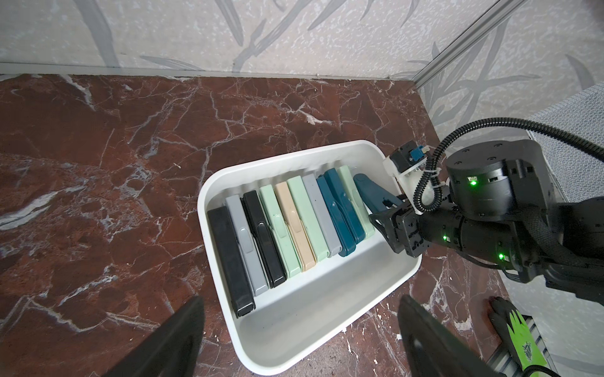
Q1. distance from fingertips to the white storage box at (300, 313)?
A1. 27.2 cm, roughly.

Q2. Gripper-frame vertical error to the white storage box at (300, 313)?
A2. Shift 22.7 cm down.

